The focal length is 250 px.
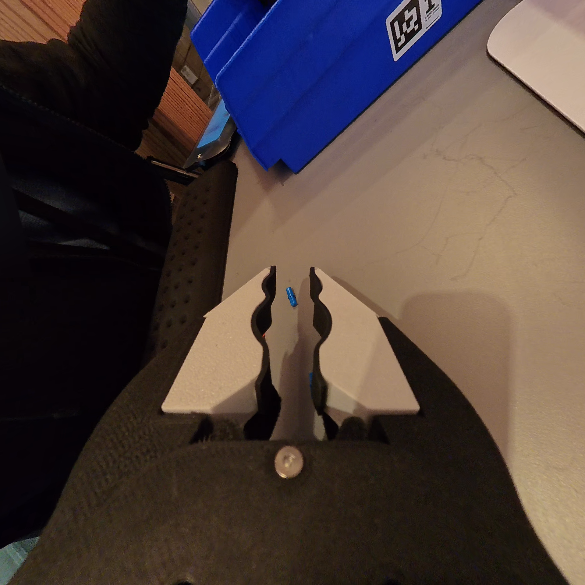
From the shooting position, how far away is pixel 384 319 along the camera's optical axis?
3.70 inches

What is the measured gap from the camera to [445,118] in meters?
0.17

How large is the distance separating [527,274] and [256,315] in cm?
13.1

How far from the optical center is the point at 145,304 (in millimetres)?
275

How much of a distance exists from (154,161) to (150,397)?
50.9 cm

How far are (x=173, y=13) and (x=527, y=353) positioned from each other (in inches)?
21.00

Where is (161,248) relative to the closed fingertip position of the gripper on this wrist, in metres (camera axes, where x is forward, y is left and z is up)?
(0.171, 0.173, 0.044)

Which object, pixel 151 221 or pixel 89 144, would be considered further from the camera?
pixel 151 221

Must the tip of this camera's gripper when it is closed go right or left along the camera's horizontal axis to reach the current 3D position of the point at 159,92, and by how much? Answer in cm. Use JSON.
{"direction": "left", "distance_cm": 22.2}

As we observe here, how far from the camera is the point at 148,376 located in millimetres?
71

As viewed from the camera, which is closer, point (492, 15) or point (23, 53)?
point (492, 15)

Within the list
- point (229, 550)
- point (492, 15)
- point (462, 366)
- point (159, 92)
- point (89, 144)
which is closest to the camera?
point (229, 550)

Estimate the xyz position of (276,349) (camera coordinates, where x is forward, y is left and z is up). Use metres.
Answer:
(0.189, 0.012, -0.043)

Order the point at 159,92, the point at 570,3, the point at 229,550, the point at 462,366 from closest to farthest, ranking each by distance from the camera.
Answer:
the point at 229,550 < the point at 462,366 < the point at 570,3 < the point at 159,92

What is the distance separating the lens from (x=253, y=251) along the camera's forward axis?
0.809ft

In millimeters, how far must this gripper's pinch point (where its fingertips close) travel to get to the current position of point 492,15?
242

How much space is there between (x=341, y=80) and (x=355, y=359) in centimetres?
22.4

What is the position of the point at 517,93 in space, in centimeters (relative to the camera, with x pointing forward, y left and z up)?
(15.1, -13.9, 12.3)

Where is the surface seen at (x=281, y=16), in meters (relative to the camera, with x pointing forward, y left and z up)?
(0.153, 0.007, 0.172)

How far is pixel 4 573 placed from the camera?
0.95 meters

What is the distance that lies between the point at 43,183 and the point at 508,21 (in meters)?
0.40

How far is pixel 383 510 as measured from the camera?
0.142 feet

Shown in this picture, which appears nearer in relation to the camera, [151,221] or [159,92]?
[151,221]

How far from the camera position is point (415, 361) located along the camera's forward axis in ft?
0.25

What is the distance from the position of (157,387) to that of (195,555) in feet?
0.13

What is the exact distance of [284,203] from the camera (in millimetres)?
247

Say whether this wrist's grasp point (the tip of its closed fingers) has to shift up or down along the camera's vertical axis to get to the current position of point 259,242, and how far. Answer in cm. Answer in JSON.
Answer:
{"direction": "up", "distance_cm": 3.5}
